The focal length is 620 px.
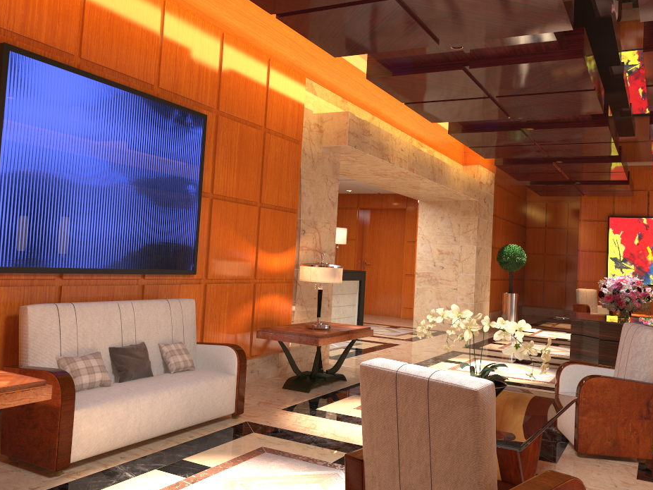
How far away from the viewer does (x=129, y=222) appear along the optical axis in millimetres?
4895

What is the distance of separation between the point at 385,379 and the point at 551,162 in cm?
988

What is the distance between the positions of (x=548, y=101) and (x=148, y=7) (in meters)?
4.51

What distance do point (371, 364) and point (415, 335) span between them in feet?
31.8

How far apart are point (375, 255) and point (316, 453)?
459 inches

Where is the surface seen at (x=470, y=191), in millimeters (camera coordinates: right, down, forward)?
(2873, -1072, 12440)

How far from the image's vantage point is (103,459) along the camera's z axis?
3986 millimetres

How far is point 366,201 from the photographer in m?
15.7

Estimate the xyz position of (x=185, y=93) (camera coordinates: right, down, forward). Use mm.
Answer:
(-1244, -1337, 5469)

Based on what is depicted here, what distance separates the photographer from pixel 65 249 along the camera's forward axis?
4392 mm

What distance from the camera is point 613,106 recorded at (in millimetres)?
10352

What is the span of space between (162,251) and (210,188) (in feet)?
2.97

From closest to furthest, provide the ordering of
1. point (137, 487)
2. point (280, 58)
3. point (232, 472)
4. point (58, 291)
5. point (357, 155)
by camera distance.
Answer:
point (137, 487)
point (232, 472)
point (58, 291)
point (280, 58)
point (357, 155)

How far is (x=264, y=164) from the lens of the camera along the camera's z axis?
260 inches

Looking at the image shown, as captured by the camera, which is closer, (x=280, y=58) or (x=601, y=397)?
(x=601, y=397)

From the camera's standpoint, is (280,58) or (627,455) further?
(280,58)

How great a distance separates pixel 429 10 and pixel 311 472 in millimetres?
3420

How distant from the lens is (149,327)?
189 inches

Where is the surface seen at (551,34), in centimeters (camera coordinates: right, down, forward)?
(195, -181, 532)

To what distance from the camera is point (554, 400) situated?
13.7 feet

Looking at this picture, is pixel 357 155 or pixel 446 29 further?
pixel 357 155

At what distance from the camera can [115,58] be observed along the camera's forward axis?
4.76m

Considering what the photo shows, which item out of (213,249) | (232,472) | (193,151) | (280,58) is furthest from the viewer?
(280,58)
